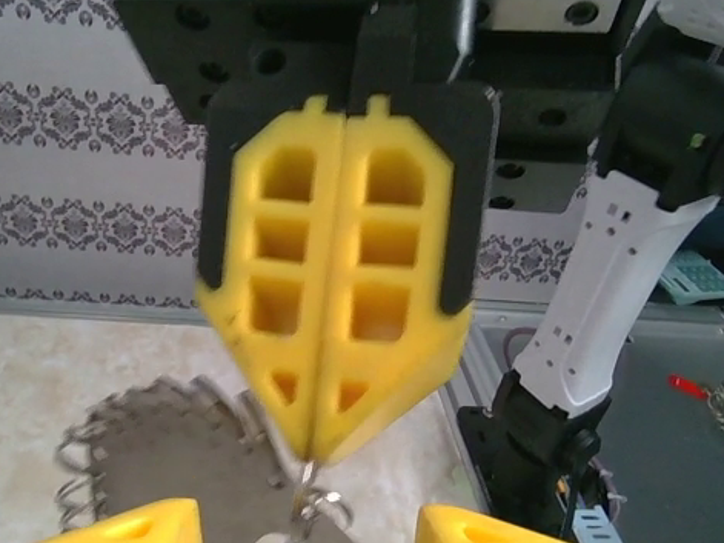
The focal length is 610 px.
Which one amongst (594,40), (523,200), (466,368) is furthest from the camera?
(466,368)

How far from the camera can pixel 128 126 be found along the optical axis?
0.662 m

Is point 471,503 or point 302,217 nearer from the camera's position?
point 302,217

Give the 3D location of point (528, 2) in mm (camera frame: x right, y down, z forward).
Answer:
(31, -51, 122)

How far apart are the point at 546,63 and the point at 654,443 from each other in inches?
26.47

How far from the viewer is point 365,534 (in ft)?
1.708

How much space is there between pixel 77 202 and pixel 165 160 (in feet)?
0.397

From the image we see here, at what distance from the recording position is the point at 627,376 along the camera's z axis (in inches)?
31.18

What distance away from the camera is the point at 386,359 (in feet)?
0.350

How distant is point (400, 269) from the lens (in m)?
0.108

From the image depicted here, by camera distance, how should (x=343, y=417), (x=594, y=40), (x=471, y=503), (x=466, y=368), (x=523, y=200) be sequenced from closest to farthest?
(x=343, y=417) → (x=594, y=40) → (x=523, y=200) → (x=471, y=503) → (x=466, y=368)

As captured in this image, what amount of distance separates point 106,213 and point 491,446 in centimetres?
51.6

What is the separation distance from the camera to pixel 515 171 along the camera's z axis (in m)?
0.157

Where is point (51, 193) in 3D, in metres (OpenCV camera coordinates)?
(-0.366, -0.093, 0.688)

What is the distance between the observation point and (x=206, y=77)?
0.137 meters

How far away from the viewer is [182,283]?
2.567 feet

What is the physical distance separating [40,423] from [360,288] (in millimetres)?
552

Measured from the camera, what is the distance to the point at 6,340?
627mm

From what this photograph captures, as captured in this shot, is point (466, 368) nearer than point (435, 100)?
No

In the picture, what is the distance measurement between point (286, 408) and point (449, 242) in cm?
4.1

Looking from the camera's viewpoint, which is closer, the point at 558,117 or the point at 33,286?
the point at 558,117

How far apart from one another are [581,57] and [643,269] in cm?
33.5

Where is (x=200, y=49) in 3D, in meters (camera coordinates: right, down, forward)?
(-0.034, -0.047, 0.129)
